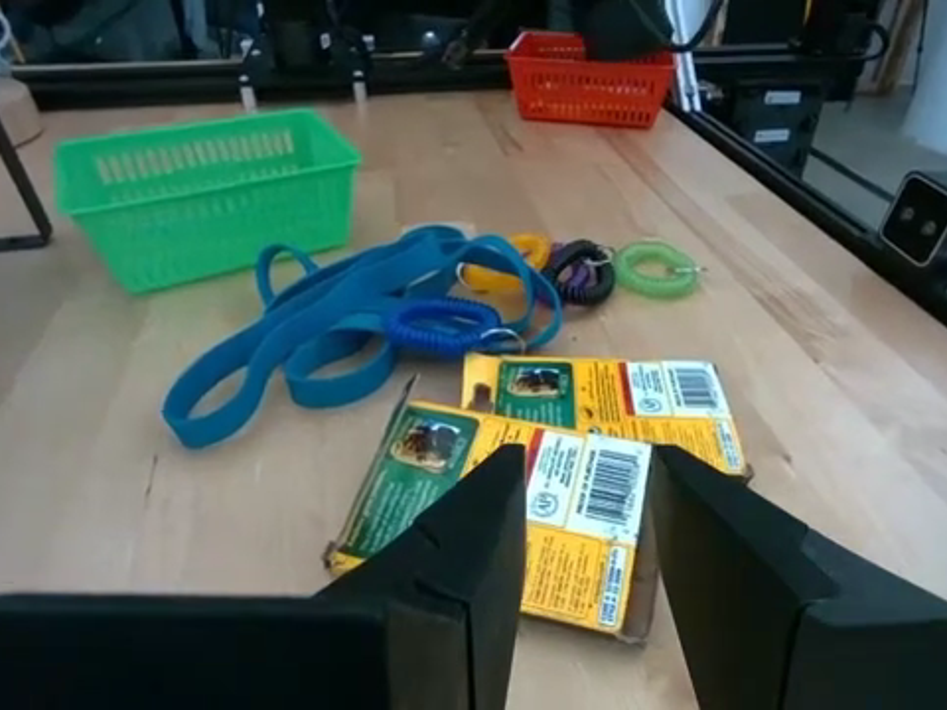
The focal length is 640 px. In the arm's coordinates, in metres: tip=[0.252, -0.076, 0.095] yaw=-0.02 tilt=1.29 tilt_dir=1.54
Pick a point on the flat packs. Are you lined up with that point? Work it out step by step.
Flat packs: at (569, 484)
Going straight down, the gripper lands: below the image
Offset right in the image ≈ 0.007 m
Offset up in the image ≈ 0.076 m
Image right, in the arm's axes = (cos(yaw), sin(yaw)) = (cos(-0.02), sin(-0.02)) = (1.000, -0.020)
Image up, in the arm's axes = (-sin(yaw), cos(yaw)) = (0.020, 1.000)
Move = offset right × image right + offset up × image up = 0.007 × (1.000, -0.020) + 0.076 × (0.020, 1.000) = (0.009, 0.076) m
New position = tip + move = (0.252, -0.076) + (0.009, 0.076) = (0.261, 0.000) m
Length of the move = √(0.009² + 0.076²) = 0.077 m
Lined up (within 0.02 m)? 0.077 ≥ 0.02, so no
